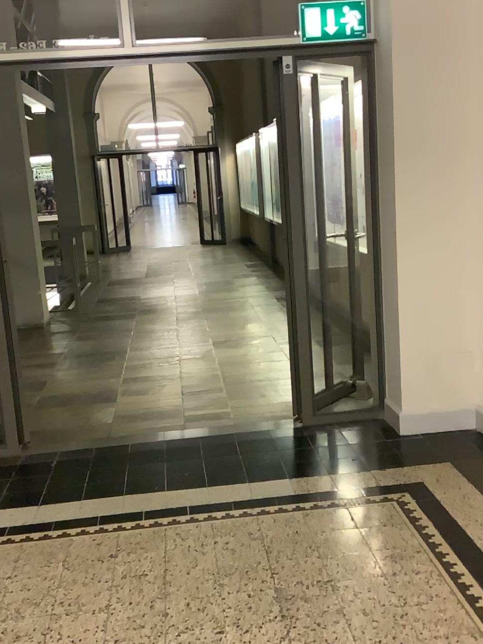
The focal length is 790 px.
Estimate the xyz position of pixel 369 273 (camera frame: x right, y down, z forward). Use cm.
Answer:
(79, -30, 485)

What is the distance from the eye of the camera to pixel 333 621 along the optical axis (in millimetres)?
2629

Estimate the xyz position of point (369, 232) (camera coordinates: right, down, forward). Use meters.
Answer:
(0.77, -0.54, 4.72)

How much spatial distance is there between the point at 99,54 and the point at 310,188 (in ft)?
4.52

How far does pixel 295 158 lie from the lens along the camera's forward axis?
177 inches

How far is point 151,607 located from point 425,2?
10.5ft

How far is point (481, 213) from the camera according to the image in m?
4.20

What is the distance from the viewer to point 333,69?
4.68 m

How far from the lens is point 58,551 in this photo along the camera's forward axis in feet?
10.7

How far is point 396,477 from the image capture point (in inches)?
149

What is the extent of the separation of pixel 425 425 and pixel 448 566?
155 cm

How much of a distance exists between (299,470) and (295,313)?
0.95 m

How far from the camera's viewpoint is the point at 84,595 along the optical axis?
290 cm

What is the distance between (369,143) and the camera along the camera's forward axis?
14.7ft

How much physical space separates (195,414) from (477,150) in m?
2.26

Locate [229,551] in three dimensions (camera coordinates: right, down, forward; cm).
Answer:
(-5, 92, 318)

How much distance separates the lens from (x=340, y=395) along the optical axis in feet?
16.2
